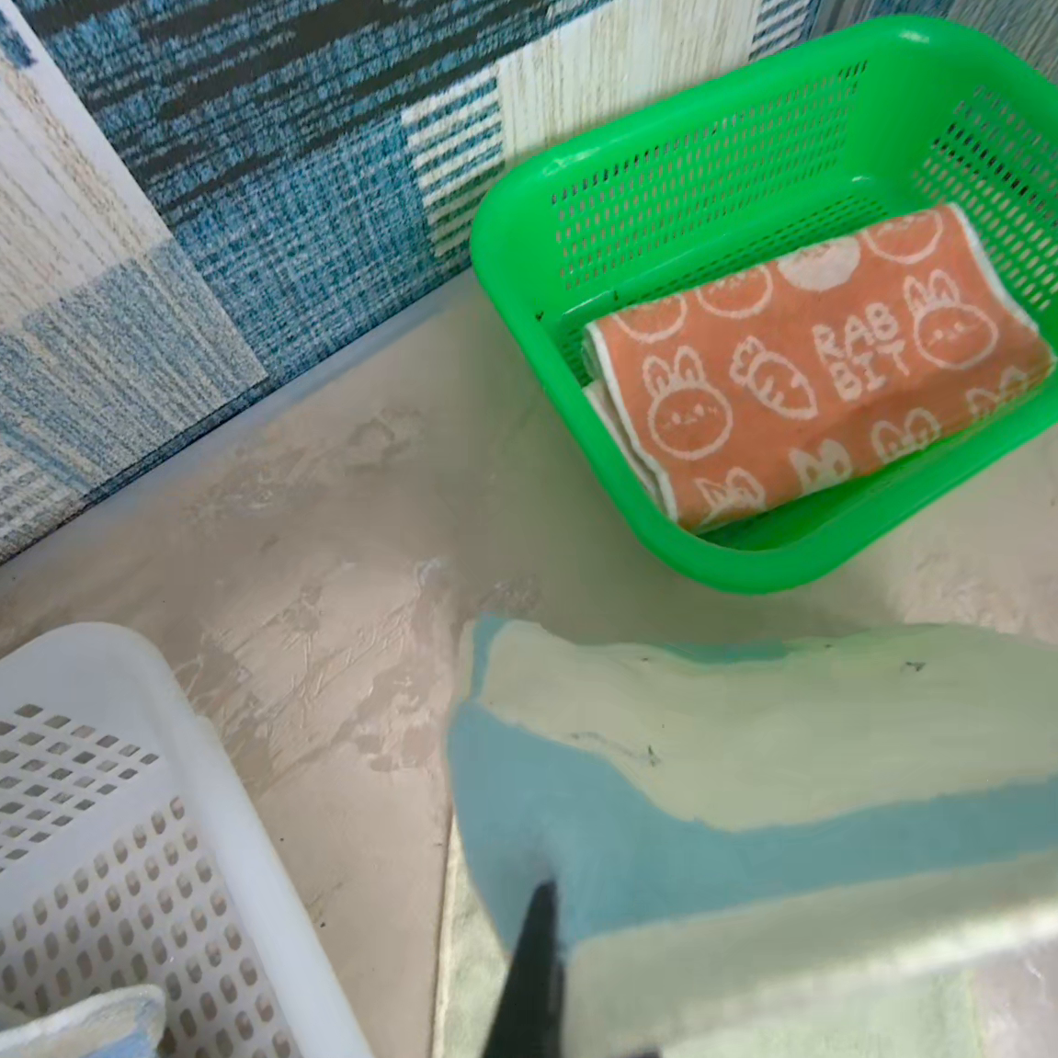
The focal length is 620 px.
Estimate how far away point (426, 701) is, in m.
0.332
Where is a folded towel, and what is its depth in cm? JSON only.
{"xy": [823, 368], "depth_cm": 38.3}
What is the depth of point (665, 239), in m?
0.433
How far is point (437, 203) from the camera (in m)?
0.420
